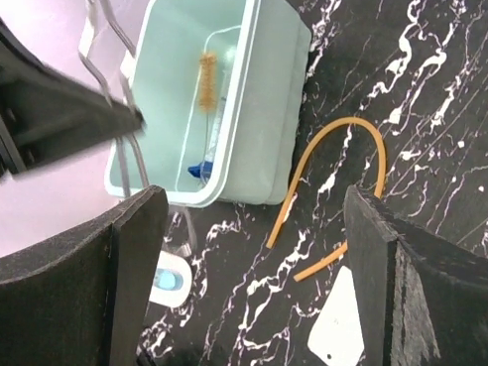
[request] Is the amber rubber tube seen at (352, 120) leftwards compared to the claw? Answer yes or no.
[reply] No
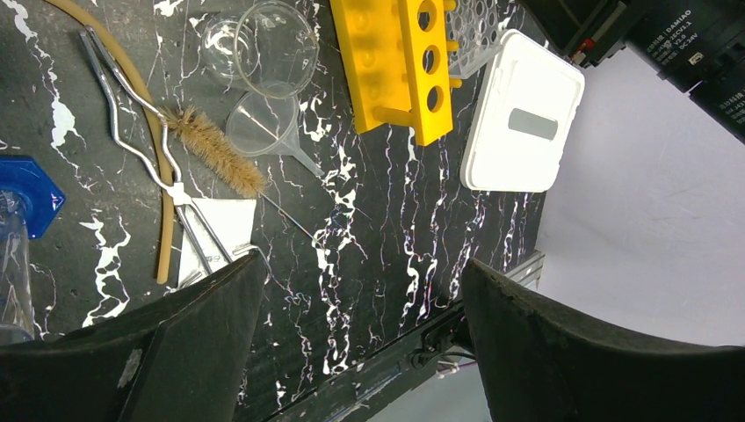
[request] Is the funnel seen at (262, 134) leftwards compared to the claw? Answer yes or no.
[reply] Yes
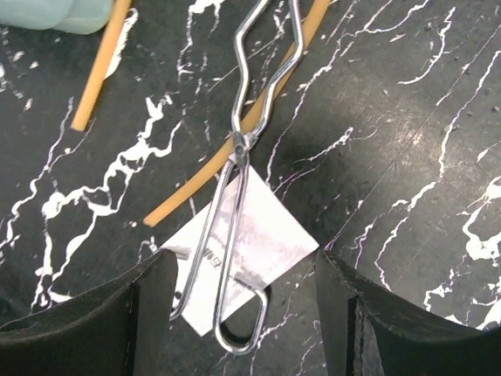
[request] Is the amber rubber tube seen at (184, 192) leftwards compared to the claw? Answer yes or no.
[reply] Yes
